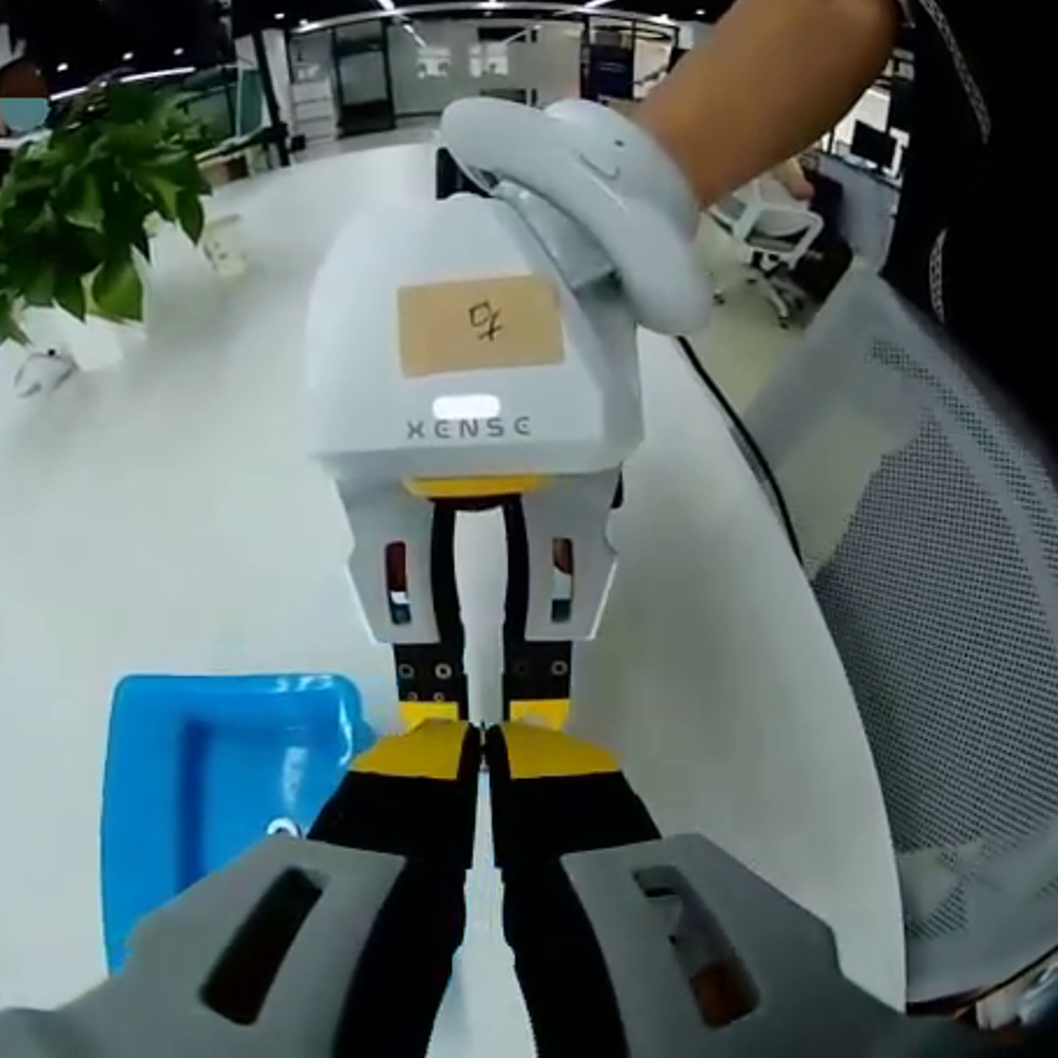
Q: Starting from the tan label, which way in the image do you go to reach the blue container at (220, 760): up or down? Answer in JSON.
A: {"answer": "down"}
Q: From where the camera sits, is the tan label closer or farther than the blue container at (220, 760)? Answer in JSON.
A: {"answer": "closer"}
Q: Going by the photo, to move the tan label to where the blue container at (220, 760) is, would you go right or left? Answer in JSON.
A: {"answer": "left"}
